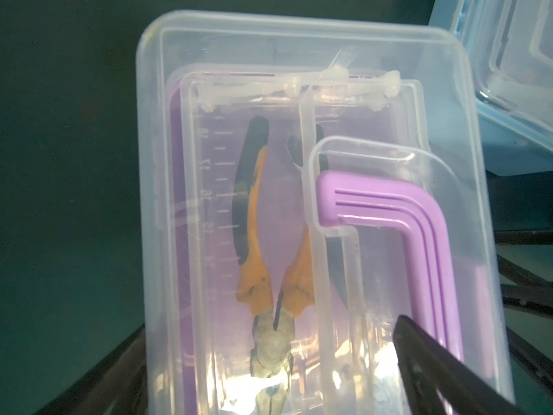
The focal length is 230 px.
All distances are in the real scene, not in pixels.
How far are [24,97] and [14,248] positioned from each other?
0.353 feet

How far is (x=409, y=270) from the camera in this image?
0.255ft

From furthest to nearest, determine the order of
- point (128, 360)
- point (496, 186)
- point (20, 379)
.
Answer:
point (496, 186), point (20, 379), point (128, 360)

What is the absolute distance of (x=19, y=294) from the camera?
0.173 metres

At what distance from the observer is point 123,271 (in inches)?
7.25

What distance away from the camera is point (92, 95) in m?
0.186

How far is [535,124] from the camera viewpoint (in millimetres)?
157

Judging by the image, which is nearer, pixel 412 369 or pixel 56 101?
pixel 412 369

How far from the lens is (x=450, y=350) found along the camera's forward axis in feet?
0.346

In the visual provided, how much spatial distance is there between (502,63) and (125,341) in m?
0.241

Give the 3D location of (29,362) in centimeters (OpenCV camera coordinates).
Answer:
(-17.9, 10.5, 17.2)

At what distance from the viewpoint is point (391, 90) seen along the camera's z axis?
0.105 meters

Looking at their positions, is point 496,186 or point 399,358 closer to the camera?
point 399,358

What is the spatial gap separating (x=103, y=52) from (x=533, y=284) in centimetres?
37.7

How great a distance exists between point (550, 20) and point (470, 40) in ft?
0.119

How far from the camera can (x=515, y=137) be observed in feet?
0.565

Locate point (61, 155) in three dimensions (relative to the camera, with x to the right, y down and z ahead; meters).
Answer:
(-0.167, -0.038, 0.181)

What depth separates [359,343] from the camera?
0.097m

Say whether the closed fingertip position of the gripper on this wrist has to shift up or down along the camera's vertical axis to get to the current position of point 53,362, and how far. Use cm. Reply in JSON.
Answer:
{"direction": "down", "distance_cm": 5.8}

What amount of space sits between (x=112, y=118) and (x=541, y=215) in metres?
0.431

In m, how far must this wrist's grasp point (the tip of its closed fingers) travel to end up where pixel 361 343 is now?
0.034

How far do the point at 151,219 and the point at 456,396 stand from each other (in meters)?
0.104

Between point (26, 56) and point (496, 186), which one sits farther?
point (496, 186)

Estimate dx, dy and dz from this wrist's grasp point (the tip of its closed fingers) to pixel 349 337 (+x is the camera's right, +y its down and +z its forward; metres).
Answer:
(0.029, 0.003, 0.002)

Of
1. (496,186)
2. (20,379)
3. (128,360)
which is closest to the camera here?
(128,360)

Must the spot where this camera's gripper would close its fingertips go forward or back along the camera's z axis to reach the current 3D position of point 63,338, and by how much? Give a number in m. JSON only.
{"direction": "forward", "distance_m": 0.080}

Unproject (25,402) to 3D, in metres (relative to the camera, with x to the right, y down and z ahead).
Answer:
(-0.180, 0.130, 0.171)
